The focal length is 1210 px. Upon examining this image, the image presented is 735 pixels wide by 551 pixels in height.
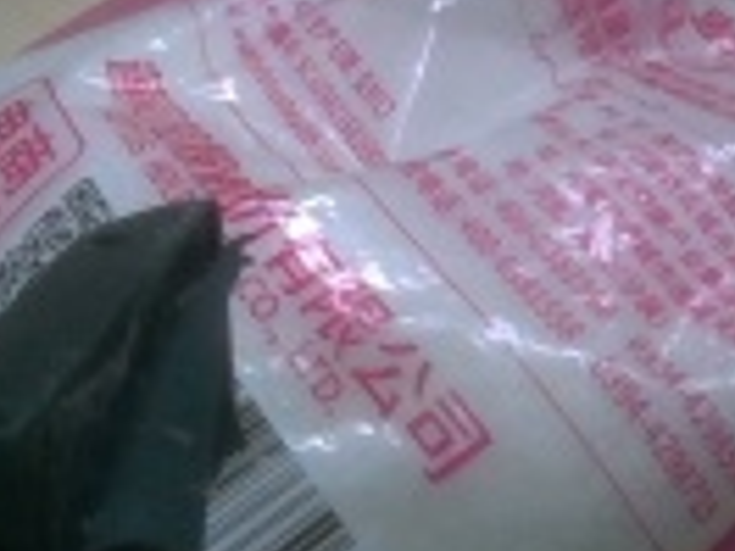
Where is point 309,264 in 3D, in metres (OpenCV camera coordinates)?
(-0.006, -0.001, 0.142)

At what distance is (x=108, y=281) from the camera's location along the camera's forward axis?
8.8cm

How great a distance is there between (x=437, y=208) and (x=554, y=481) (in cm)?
3.6

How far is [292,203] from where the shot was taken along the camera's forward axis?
0.482 feet

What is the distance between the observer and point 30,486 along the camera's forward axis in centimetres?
7.0

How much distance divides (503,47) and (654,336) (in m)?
0.06

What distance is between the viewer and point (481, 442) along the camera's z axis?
0.427 ft

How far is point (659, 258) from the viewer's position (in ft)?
0.46

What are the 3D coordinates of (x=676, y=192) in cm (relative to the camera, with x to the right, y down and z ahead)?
(3.9, -1.0, 14.7)

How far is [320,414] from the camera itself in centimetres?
13.3

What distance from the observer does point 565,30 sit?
6.84 inches

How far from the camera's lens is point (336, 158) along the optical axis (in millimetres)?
159

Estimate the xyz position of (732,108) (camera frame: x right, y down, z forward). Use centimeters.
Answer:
(5.0, -2.3, 16.1)

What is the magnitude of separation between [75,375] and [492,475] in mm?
63

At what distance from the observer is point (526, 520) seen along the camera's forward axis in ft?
0.42
